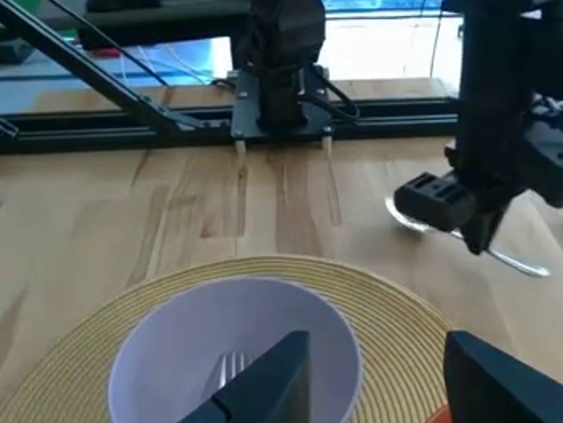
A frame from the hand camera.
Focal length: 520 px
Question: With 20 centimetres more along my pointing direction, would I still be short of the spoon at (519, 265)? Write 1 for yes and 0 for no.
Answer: 1

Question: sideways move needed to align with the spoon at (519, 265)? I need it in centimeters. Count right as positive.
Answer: 15.7

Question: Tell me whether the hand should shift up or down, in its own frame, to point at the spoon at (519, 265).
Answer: down

